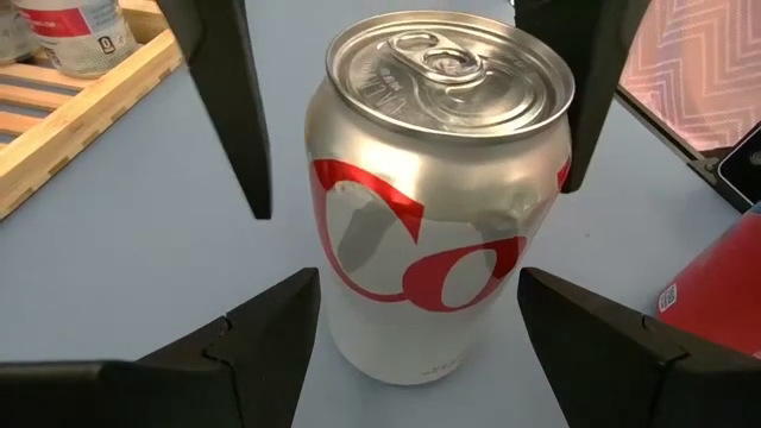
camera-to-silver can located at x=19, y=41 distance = 27.2 cm
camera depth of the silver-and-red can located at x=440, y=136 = 7.2 cm
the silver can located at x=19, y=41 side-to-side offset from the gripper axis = 27.1 cm left
